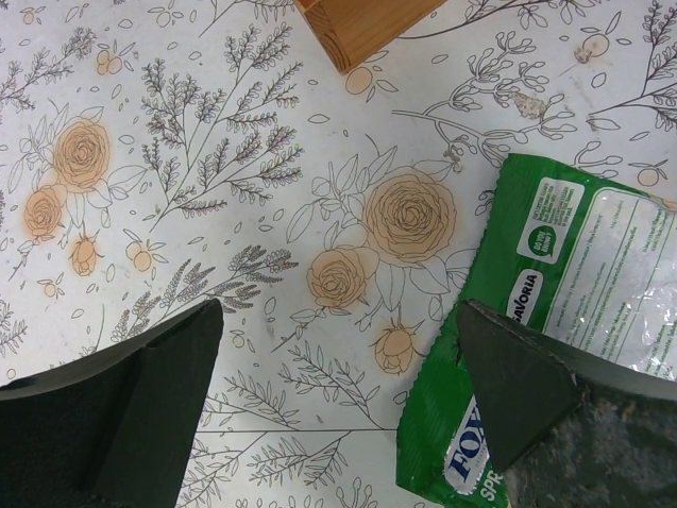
[request] which one is more distant pixel (494, 129) or pixel (159, 198)
Return JSON.
[reply] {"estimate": "pixel (159, 198)"}
[request] Is it the case that pixel (563, 386) lies farther from the camera than pixel (458, 250)? Return JSON.
[reply] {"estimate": false}
[request] How far does the camera sit from pixel (133, 443)? I need it in inches. Return JSON.
[reply] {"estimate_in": 3.4}
[request] Which is further into the scene, pixel (260, 426) or pixel (63, 337)? Return JSON.
[reply] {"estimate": "pixel (63, 337)"}
